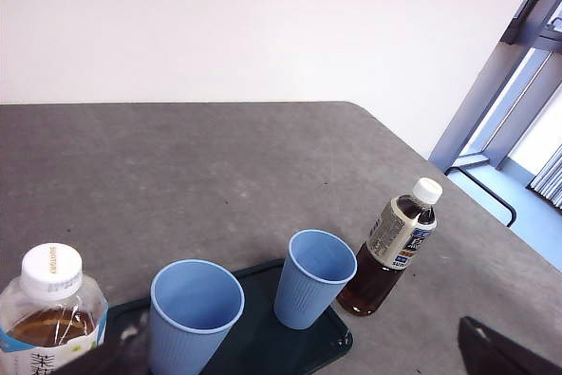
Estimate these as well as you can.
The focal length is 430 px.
<question>Is the target, the dark tray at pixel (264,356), left or right of where the fingers are? Reply in plain English.</question>
<answer>Horizontally, the dark tray is offset from the gripper to the left.</answer>
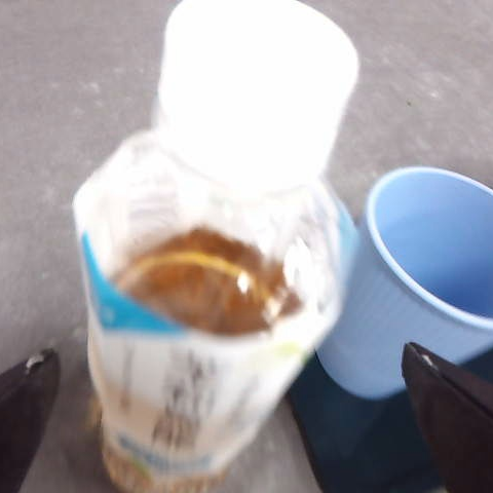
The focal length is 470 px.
<question>Is the target, the blue cup, left or right of where the fingers are? Reply in plain English.</question>
<answer>Horizontally, the blue cup is offset from the gripper to the right.</answer>
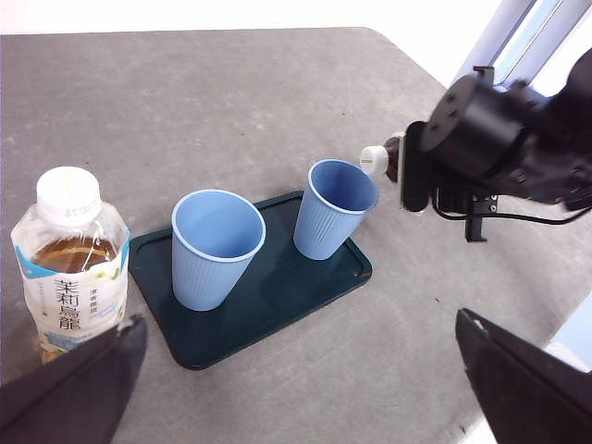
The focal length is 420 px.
<question>Is the target, the dark tray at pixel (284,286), left or right of where the fingers are? Reply in plain English.</question>
<answer>Horizontally, the dark tray is offset from the gripper to the left.</answer>
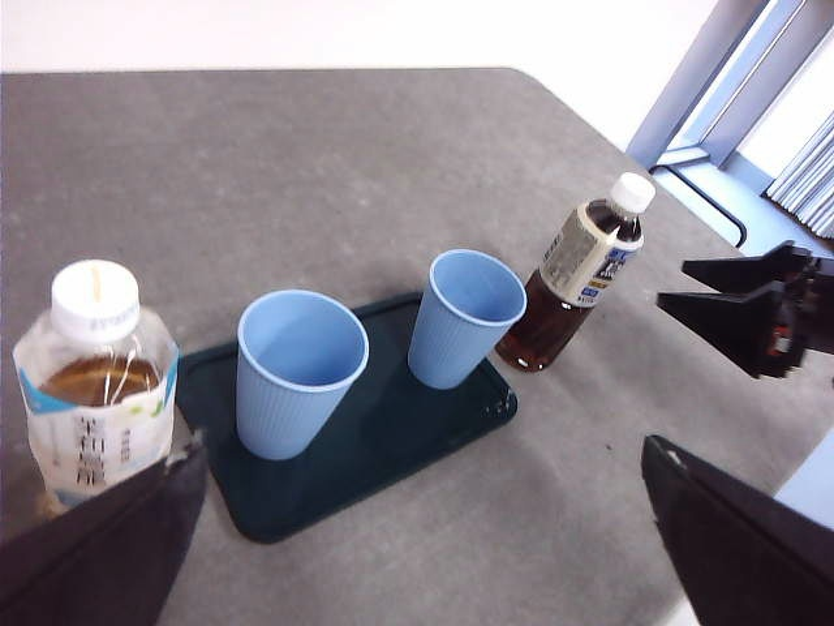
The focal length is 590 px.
<question>Is the target, the bottle at pixel (601,234), left or right of where the fingers are? Reply in plain English.</question>
<answer>Horizontally, the bottle at pixel (601,234) is offset from the gripper to the right.</answer>
